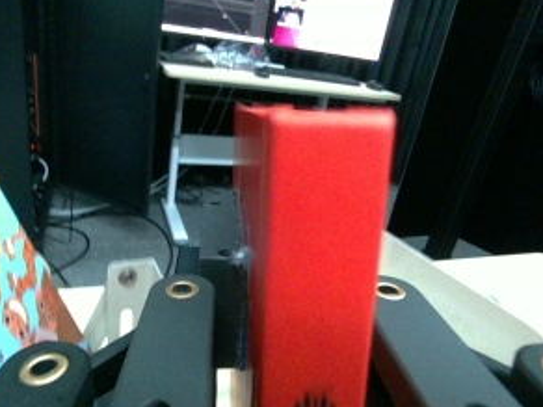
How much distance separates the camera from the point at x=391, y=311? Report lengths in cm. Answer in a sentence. The range from the camera to the point at x=391, y=311 is 7cm.
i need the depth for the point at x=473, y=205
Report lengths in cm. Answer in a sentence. Seen from the camera, the point at x=473, y=205 lies at a depth of 183cm.
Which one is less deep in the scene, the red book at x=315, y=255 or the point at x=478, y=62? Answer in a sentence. Of the two, the red book at x=315, y=255 and the point at x=478, y=62, the one nearest the camera is the red book at x=315, y=255.
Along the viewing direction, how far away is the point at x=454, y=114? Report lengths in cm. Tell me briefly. The point at x=454, y=114 sits 163cm from the camera.
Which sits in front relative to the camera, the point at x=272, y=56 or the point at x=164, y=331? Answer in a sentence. Of the point at x=272, y=56 and the point at x=164, y=331, nearest the camera position is the point at x=164, y=331.
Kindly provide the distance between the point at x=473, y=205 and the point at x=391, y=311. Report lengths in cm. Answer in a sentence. The vector from the point at x=473, y=205 to the point at x=391, y=311 has a length of 194cm.
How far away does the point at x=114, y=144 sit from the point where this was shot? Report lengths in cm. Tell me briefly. The point at x=114, y=144 is at a depth of 164cm.
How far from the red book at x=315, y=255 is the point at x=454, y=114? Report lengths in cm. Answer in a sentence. The segment joining the point at x=454, y=114 and the red book at x=315, y=255 has a length of 175cm.
